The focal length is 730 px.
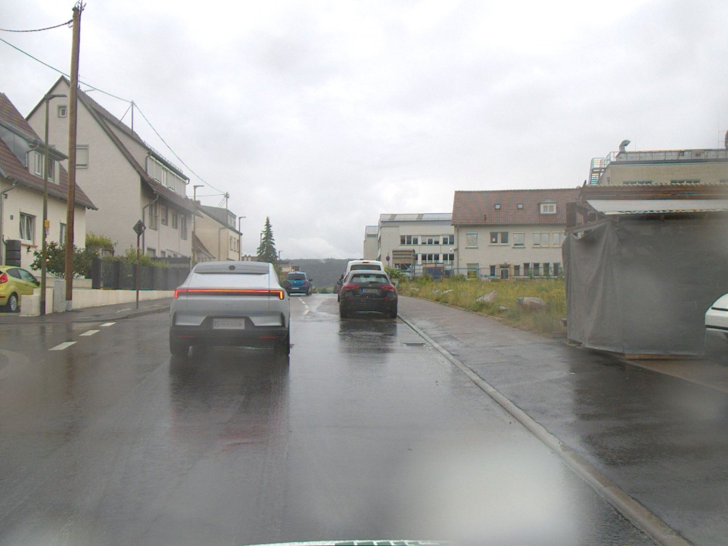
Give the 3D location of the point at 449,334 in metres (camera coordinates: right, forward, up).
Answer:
(1.94, 16.68, -1.32)

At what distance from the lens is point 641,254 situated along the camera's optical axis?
10.9 m

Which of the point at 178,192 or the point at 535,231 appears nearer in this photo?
the point at 178,192

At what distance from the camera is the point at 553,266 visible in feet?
253

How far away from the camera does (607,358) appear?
1122cm

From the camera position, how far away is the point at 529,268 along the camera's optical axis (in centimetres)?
7772

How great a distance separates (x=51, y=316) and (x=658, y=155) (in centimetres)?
7063

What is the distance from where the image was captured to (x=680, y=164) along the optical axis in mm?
75074

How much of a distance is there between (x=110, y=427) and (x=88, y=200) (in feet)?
107

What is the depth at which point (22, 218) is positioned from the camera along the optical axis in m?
30.0

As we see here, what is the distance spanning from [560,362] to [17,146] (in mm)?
26800

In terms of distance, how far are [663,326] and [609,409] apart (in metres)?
3.84

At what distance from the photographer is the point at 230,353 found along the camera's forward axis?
438 inches

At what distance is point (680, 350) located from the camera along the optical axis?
35.6 ft

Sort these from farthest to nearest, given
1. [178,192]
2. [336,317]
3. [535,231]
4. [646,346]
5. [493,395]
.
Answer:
1. [535,231]
2. [178,192]
3. [336,317]
4. [646,346]
5. [493,395]

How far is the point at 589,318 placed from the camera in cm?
1247

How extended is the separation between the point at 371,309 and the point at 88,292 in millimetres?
10299

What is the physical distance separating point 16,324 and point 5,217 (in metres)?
9.25

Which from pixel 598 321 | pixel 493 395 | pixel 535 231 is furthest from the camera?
pixel 535 231

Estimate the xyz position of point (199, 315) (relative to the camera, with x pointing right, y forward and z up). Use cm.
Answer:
(-250, 1114, -62)

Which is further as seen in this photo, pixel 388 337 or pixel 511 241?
pixel 511 241

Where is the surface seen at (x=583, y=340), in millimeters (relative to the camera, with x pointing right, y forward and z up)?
(3829, 12912, -1116)

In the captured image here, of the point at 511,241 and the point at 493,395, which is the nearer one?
the point at 493,395
